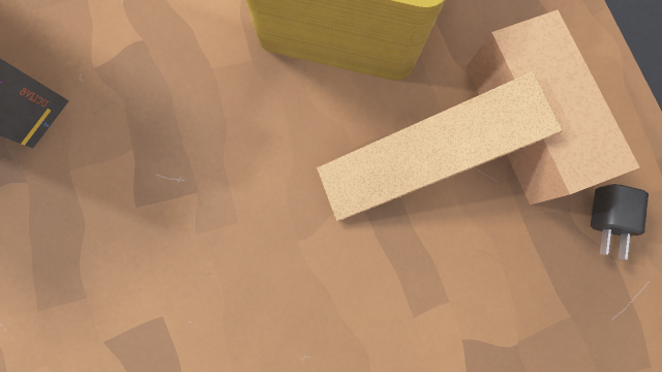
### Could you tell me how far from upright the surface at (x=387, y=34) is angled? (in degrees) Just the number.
0

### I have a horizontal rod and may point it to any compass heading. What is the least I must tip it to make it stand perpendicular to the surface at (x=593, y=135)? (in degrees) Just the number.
90

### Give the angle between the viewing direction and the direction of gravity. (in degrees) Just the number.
10

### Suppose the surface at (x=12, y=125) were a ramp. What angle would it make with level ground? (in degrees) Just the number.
90

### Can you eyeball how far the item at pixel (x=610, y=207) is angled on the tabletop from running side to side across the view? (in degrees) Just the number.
76

